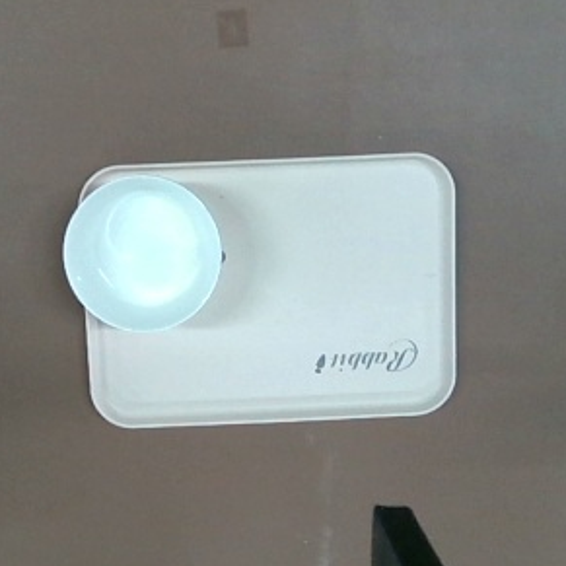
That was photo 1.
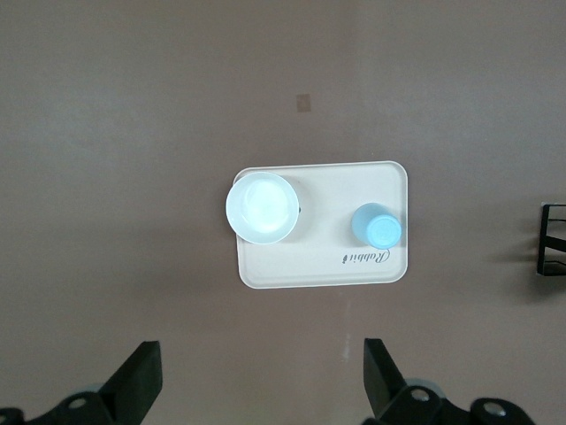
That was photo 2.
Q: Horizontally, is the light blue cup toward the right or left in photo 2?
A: right
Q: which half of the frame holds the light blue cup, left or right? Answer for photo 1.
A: left
